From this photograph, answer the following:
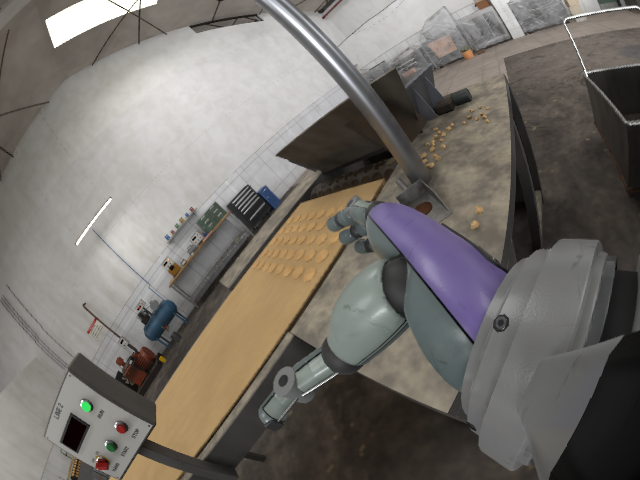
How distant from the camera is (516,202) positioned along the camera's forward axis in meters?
1.306

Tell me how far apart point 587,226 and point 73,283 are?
7.872 m

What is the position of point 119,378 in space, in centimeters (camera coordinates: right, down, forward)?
(-459.6, 317.5, 359.5)

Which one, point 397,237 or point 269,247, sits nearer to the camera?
point 397,237

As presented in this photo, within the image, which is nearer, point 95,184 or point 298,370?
point 298,370

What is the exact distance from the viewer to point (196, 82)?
5247mm

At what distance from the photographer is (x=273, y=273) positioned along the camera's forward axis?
96.1cm

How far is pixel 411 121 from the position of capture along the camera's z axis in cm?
80.9

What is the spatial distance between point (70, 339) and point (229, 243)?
512.2 cm

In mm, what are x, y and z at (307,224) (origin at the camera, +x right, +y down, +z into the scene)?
(-55, -69, 1079)

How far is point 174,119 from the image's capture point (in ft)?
16.425

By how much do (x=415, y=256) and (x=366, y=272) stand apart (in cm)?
2.0

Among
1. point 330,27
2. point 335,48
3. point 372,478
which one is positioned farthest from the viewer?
point 330,27

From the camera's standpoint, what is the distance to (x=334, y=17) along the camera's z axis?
7.814 meters

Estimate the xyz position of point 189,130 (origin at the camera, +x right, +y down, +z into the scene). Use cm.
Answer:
(-338.0, -283.6, 525.6)

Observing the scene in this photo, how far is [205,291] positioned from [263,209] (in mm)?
2515

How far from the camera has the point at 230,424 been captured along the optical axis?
1.601 ft

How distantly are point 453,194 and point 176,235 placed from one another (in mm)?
5932

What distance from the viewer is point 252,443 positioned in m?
0.512

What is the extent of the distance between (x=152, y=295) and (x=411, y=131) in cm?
607.1

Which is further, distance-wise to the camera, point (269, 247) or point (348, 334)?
point (269, 247)

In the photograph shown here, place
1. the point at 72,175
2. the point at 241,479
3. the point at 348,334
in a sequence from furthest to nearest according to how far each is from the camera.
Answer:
1. the point at 72,175
2. the point at 241,479
3. the point at 348,334

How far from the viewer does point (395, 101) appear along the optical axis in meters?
0.729
